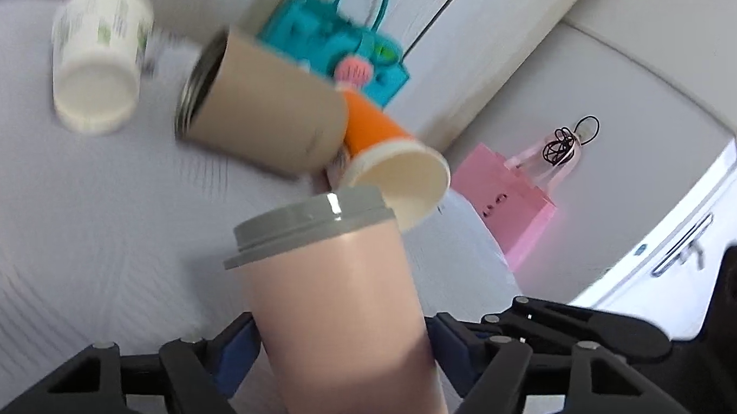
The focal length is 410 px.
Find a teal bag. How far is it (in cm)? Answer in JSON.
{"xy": [305, 29], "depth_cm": 64.1}
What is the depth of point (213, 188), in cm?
22.5
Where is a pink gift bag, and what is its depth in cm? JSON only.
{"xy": [516, 207], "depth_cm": 87.2}
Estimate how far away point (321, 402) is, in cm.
12.2
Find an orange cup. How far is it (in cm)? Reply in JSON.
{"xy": [378, 153], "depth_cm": 25.8}
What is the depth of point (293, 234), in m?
0.118
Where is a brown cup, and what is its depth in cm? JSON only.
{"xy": [248, 104], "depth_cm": 21.3}
